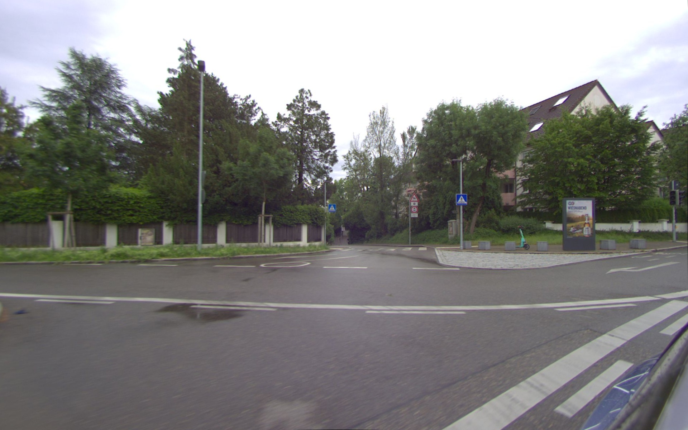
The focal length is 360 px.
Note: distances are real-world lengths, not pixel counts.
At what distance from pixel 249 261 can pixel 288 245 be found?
22.0 ft

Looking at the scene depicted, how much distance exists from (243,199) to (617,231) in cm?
2410

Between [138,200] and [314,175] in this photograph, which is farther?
[314,175]

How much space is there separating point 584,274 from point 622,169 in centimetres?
2376

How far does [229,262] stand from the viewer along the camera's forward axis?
13.7 m

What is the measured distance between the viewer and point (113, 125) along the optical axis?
97.7ft

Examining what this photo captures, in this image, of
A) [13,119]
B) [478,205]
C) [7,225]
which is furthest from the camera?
[478,205]

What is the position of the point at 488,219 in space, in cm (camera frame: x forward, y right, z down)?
(2786, 1166, 67)

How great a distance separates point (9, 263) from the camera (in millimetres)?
13260

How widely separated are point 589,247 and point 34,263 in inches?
934

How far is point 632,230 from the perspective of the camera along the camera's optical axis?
24.6 m

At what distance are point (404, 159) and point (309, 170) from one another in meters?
22.4

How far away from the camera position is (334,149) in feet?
97.0

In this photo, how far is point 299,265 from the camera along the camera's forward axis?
40.6ft

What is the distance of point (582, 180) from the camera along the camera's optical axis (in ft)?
83.3

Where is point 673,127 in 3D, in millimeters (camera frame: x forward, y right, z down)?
(27118, 25466, -6145)

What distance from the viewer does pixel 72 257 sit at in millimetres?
13459

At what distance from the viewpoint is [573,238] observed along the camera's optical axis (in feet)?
56.6

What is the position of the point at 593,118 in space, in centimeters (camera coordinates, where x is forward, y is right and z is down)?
(2709, 1934, -679)

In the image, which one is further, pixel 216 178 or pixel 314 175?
pixel 314 175

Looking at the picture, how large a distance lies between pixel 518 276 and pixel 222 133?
21432 millimetres

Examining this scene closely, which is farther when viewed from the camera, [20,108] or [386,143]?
[386,143]

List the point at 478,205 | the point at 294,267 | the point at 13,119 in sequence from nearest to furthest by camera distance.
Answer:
the point at 294,267, the point at 13,119, the point at 478,205
